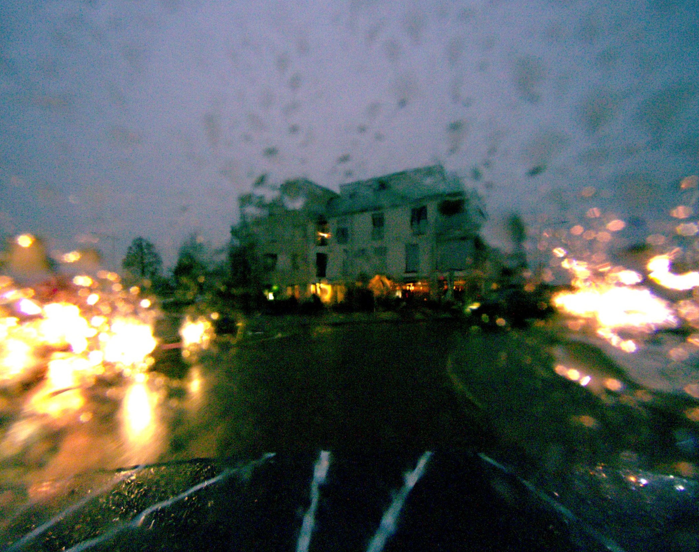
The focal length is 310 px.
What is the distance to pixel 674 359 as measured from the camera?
6.05m

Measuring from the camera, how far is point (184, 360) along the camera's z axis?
6.87 meters

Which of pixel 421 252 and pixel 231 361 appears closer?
pixel 231 361

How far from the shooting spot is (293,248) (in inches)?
1289

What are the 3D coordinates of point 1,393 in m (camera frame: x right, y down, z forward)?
(-6.24, 2.09, 4.84)

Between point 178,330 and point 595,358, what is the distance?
361 inches

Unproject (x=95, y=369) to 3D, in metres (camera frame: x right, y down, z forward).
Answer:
(-6.36, 2.33, 6.99)

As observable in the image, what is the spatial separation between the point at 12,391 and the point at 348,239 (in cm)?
2637

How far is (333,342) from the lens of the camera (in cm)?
1065

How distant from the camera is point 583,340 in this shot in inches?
345

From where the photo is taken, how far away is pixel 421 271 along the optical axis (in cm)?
2646

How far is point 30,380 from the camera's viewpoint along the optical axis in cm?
568

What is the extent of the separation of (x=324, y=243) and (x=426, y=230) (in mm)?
9786

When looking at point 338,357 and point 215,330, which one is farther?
point 215,330

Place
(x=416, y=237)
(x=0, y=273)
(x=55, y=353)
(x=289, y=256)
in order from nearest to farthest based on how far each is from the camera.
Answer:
1. (x=55, y=353)
2. (x=416, y=237)
3. (x=289, y=256)
4. (x=0, y=273)

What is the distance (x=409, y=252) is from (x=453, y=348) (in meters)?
18.8

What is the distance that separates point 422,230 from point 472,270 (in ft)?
17.6

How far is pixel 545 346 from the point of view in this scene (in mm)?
8722

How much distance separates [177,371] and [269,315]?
1718 centimetres

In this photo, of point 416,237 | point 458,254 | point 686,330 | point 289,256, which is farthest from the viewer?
point 289,256

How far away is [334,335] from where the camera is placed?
12.1m

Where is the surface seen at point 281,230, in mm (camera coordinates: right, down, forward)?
(-7610, -4963, 33661)
